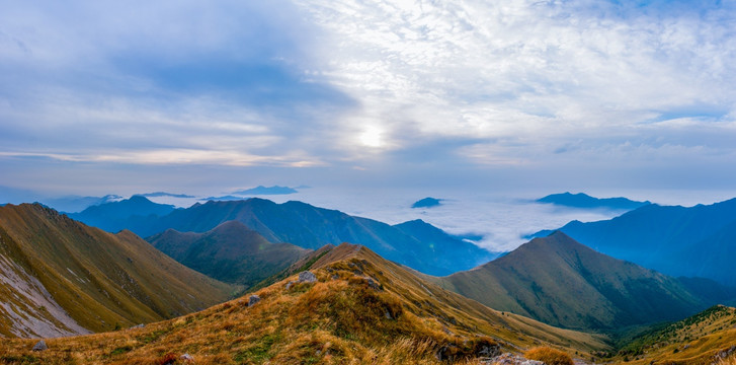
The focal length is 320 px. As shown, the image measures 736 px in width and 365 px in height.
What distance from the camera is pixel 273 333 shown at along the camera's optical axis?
2005 cm

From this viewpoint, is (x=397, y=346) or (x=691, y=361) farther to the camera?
(x=691, y=361)

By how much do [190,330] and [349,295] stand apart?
12.5 meters

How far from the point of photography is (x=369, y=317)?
21594 millimetres

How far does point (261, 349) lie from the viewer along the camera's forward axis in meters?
17.7

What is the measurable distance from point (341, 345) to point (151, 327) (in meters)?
20.4

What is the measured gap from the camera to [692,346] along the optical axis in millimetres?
61719

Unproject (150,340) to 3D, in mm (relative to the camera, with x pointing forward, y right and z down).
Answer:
(23516, -15891, 11493)

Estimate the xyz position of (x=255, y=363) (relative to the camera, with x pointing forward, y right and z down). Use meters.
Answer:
(15.80, -5.51, 8.86)

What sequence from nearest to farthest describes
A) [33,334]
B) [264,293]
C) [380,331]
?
[380,331] < [264,293] < [33,334]

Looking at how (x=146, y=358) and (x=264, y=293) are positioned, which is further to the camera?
(x=264, y=293)

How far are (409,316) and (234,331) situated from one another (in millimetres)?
12334

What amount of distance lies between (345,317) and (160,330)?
662 inches

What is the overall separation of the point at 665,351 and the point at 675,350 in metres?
15.6

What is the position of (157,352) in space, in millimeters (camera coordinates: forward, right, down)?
(19281, -12605, 10151)

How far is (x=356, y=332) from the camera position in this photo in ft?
65.2

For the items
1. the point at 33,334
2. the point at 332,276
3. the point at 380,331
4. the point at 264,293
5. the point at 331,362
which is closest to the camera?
the point at 331,362

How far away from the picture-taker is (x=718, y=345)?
167 feet

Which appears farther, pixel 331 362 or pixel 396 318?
pixel 396 318

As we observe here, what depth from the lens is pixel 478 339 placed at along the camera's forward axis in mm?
23281

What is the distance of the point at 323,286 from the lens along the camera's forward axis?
24797mm

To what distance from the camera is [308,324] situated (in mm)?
20359

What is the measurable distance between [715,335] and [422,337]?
247ft
